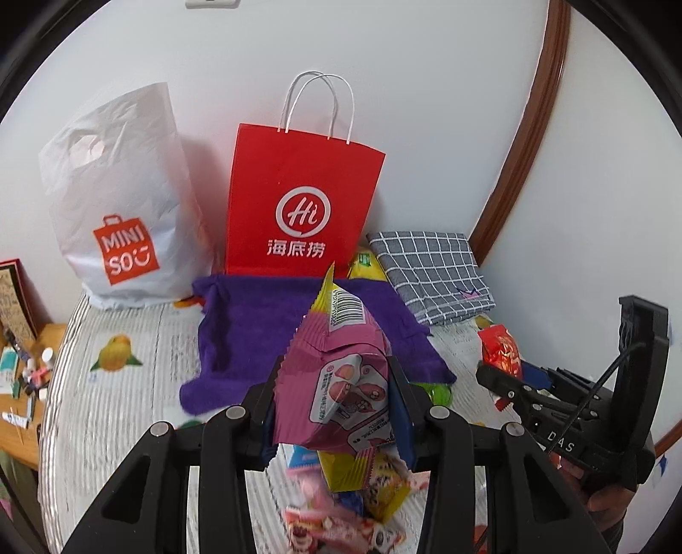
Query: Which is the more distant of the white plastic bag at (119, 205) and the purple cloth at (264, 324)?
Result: The purple cloth.
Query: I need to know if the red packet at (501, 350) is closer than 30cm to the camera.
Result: Yep.
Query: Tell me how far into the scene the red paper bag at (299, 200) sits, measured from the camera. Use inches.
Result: ~14.4in.
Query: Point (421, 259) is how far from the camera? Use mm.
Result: ~583mm.
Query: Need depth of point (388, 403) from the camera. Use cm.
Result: ~9.8cm.
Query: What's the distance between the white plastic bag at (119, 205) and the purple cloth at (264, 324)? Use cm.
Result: ~27.3cm.
